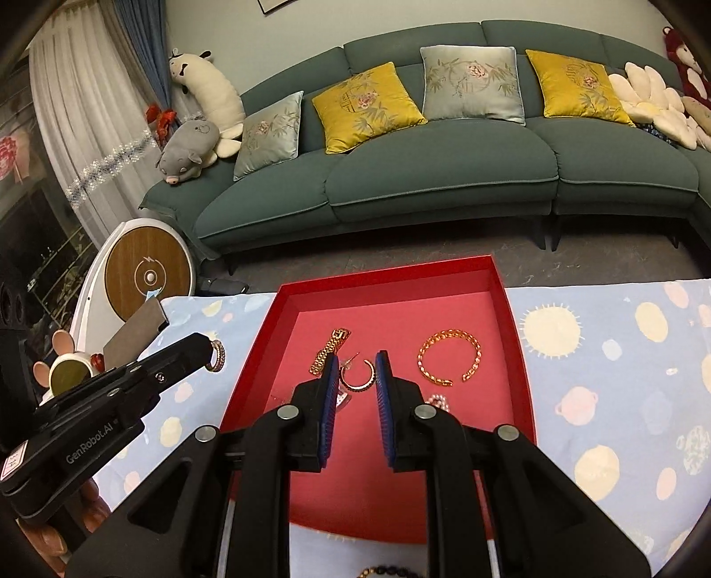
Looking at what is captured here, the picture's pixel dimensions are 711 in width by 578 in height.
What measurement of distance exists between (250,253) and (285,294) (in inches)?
49.43

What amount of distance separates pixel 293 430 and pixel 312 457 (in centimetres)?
1.2

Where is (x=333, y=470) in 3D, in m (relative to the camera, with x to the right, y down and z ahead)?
(-0.018, 0.150, 0.189)

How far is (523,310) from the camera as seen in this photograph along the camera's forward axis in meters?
0.24

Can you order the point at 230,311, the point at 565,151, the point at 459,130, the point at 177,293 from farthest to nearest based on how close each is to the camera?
the point at 177,293, the point at 459,130, the point at 565,151, the point at 230,311

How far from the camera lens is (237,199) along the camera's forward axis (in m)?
0.99

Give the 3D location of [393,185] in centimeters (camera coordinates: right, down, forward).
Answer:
(10.4, -28.8, 72.4)

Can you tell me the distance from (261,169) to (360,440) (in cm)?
126.9

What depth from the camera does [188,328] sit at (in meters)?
0.40

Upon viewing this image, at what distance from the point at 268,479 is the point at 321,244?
124.6 centimetres

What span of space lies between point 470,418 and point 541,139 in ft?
2.66

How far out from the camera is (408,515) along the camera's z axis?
0.14 m

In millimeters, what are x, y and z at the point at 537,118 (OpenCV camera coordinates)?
(717, -670, 740)

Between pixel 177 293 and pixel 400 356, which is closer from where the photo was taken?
pixel 400 356

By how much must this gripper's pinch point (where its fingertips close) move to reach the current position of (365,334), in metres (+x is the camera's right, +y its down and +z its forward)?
(0.009, 0.012, 0.158)

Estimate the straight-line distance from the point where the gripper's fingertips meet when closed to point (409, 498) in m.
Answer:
0.13

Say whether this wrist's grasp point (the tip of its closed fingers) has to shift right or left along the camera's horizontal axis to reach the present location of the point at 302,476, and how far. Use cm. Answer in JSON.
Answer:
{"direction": "left", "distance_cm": 4.7}

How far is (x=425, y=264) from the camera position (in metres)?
0.27

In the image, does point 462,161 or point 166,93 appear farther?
point 166,93

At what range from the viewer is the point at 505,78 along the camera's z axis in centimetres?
68.8

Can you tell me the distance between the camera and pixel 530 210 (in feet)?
2.21

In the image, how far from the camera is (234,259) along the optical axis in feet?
4.81

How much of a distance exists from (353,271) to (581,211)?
83.9 cm

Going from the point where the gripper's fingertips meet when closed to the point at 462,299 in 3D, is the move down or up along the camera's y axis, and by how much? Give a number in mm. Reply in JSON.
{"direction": "up", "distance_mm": 25}

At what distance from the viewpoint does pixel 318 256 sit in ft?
3.92

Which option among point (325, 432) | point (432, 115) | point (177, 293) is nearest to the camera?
point (325, 432)

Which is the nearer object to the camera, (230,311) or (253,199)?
(230,311)
